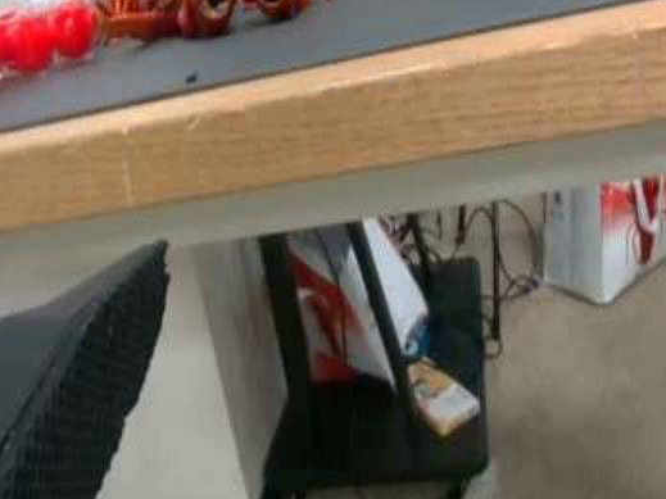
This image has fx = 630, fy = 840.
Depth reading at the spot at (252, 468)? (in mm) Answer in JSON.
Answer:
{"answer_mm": 1195}
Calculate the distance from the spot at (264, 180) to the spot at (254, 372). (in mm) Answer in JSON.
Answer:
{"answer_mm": 1045}
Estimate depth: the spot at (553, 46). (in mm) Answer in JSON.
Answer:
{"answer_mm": 169}
